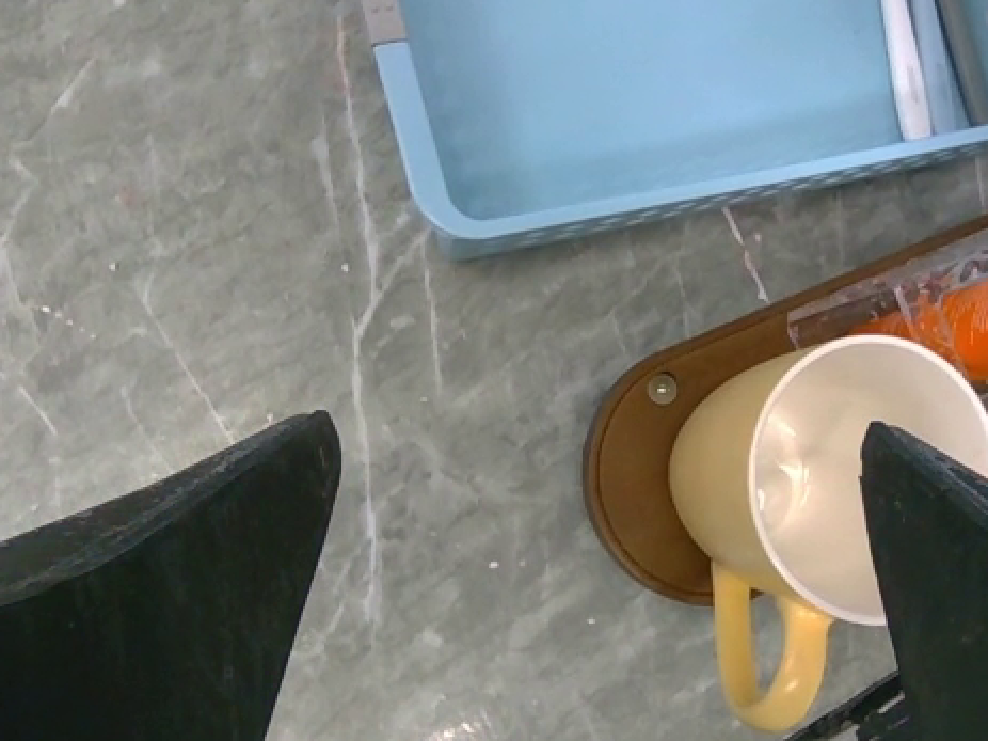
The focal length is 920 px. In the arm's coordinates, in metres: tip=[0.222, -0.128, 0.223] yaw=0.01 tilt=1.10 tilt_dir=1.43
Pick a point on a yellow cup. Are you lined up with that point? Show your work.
Yellow cup: pixel (852, 391)
Where the gripper would land if it went straight down: (452, 479)
Offset right in the image ≈ 0.117 m
Offset up in the image ≈ 0.029 m
Image right, in the arm's axes = (cos(yaw), sin(yaw)) = (cos(0.01), sin(0.01)) = (1.000, 0.010)
Image up, in the arm's axes = (-sin(yaw), cos(yaw)) = (-0.010, 1.000)
Move = offset right * image right + offset up * image up = 0.117 * (1.000, 0.010) + 0.029 * (-0.010, 1.000) = (0.117, 0.030) m
Target = tip + move = (0.222, -0.128) + (0.117, 0.030) = (0.339, -0.098) m
Length of the move = sqrt(0.117^2 + 0.030^2) = 0.121 m
Lined up (within 0.02 m)? 0.121 >= 0.02, so no
